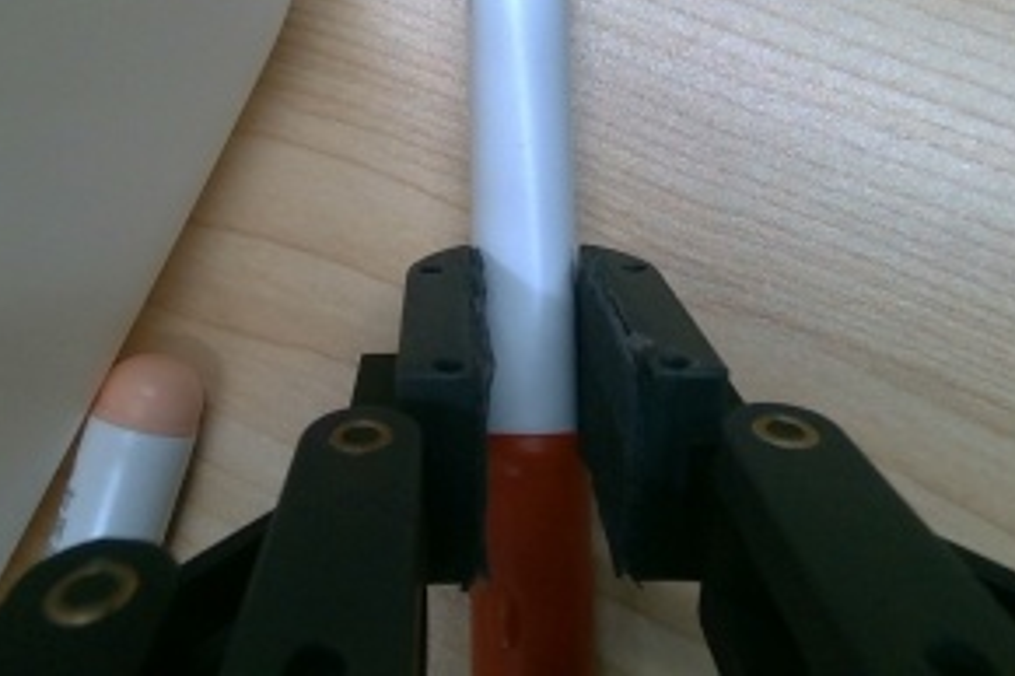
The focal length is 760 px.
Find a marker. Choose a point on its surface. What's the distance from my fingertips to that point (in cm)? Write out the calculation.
Where the fingertips would meet: pixel (520, 300), depth ≈ 11.2 cm
Marker: pixel (138, 432), depth ≈ 10.5 cm
Forward = object depth − fingertip depth = 10.5 − 11.2 = -0.7 cm
Right of the fingertips ≈ -5.3 cm
Down from the fingertips ≈ 1.8 cm
Distance = √(forward² + right² + down²) = √((-0.7)² + (-5.3)² + 1.8²) = 5.6 cm
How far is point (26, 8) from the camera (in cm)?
6.7
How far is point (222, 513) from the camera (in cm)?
11.5
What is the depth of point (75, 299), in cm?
9.2
